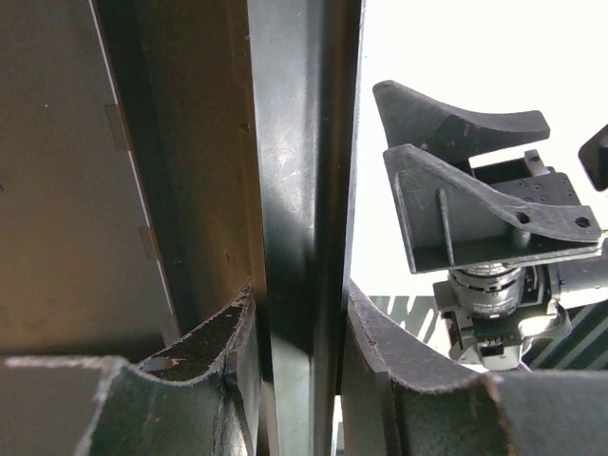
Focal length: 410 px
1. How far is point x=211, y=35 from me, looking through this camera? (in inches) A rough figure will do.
5 in
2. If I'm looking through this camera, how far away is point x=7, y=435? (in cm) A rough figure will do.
3 cm
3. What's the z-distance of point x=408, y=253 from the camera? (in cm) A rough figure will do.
24 cm
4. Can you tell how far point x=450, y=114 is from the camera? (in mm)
252 mm
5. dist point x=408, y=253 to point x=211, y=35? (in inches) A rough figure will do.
7 in
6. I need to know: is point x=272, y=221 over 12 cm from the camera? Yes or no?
No
